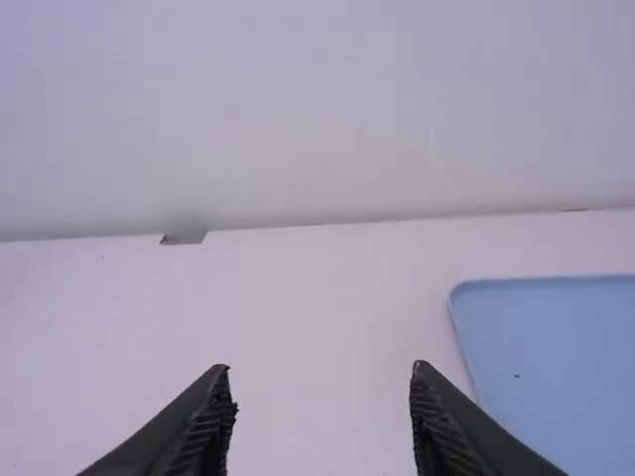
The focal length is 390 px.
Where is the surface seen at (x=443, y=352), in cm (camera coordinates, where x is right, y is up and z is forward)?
(11.9, -10.5, 37.1)

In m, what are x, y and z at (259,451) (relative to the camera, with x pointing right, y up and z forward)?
(-0.047, -0.166, 0.306)

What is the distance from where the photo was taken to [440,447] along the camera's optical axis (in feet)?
0.24

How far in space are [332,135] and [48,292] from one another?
422 millimetres

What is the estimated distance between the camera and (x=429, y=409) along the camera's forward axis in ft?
0.25

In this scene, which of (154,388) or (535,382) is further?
(154,388)

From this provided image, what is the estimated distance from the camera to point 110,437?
32.6 centimetres

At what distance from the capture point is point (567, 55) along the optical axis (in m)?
0.45

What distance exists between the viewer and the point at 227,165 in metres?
0.55

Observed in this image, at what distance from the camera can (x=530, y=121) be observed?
0.50 meters

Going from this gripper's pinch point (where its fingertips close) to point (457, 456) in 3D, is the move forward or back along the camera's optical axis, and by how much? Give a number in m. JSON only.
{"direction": "back", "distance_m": 0.032}

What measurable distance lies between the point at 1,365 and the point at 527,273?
58.4cm

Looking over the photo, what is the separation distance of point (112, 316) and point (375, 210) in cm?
37.5

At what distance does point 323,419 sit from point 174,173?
403 millimetres

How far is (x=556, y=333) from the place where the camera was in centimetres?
37.7

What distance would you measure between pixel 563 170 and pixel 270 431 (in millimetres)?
506

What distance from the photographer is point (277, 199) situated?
577 mm

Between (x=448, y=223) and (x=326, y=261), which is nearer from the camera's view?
(x=326, y=261)

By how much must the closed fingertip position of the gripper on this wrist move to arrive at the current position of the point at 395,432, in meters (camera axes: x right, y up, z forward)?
(0.061, -0.118, 0.215)

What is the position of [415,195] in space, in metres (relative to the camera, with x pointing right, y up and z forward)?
(0.140, 0.068, 0.567)

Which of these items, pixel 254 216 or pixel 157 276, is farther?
pixel 254 216

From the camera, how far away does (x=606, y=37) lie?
43.6 cm

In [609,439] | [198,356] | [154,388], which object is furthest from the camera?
[198,356]

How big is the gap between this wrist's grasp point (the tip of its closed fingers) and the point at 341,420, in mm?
255

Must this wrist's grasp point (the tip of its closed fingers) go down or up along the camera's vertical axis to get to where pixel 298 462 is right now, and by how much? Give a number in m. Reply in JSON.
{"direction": "down", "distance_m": 0.135}

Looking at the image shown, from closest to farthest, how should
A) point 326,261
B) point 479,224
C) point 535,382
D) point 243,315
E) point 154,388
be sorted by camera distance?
point 535,382
point 154,388
point 243,315
point 326,261
point 479,224

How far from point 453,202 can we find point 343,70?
0.25m
